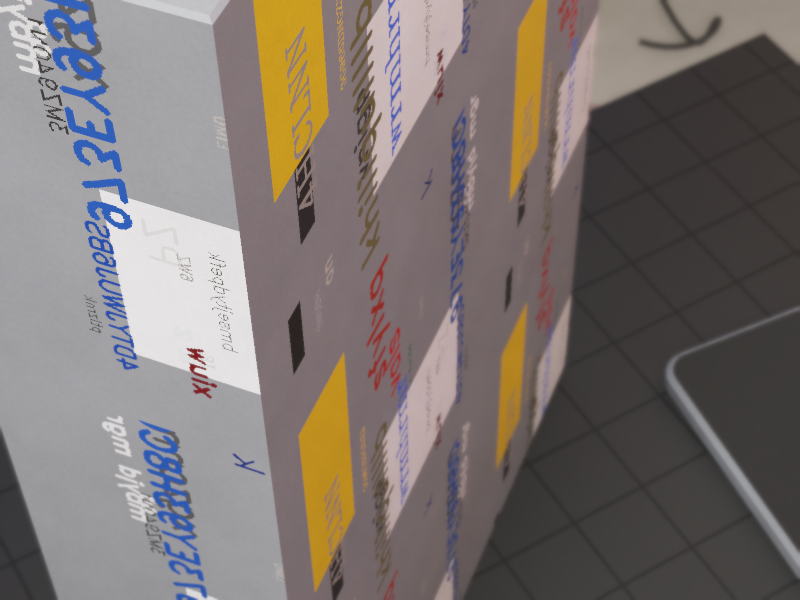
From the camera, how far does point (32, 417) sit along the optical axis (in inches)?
13.00

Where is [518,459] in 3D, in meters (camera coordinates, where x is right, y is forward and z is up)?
(0.039, 0.563, -0.052)

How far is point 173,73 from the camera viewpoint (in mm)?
239

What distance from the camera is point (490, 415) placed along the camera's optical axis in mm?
494

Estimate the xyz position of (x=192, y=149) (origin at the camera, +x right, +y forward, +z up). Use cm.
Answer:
(-3.0, 25.0, 2.2)

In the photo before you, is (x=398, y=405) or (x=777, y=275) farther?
(x=777, y=275)

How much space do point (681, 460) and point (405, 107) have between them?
279 mm

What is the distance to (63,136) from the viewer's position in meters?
0.260

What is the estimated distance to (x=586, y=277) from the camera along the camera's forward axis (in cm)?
62.4

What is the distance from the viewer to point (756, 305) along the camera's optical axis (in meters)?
0.614

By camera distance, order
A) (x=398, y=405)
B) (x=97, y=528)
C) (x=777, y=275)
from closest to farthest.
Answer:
1. (x=97, y=528)
2. (x=398, y=405)
3. (x=777, y=275)

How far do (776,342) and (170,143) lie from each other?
14.96 inches

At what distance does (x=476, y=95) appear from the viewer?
1.223 ft

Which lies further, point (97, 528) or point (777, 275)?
point (777, 275)

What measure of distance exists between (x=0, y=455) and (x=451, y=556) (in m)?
0.169

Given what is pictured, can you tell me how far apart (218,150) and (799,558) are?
0.343 m

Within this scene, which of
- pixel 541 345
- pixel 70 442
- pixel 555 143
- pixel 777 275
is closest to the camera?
pixel 70 442

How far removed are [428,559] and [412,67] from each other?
0.615 feet

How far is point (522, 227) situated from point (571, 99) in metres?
0.041

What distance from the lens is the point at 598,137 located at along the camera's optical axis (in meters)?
0.669

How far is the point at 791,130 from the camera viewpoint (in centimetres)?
67.0

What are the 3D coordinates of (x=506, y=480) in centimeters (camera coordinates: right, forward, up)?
(3.4, 55.2, -5.8)

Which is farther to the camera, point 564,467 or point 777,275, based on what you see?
point 777,275
